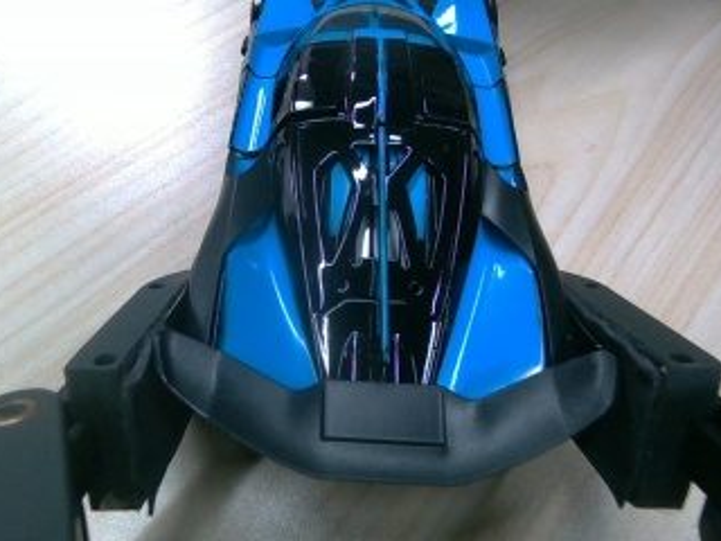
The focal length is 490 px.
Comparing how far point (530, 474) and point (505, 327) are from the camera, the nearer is point (505, 327).
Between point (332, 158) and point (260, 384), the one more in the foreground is point (260, 384).
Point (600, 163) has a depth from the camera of 14.1 cm.
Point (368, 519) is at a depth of 9.1 cm.
